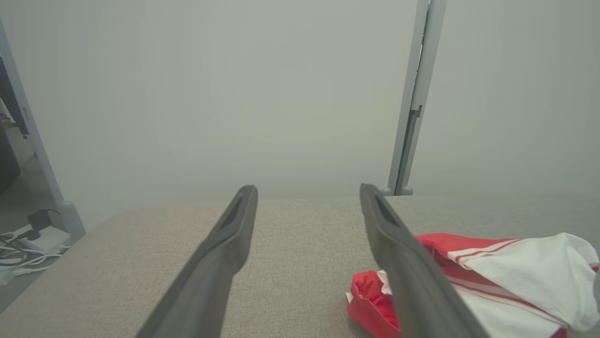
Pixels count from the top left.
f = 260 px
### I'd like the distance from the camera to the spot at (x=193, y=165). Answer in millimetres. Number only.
735

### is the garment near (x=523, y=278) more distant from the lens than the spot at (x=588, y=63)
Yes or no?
No.

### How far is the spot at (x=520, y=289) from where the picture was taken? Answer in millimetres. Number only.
214

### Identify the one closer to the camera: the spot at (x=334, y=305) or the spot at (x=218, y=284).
spot at (x=218, y=284)

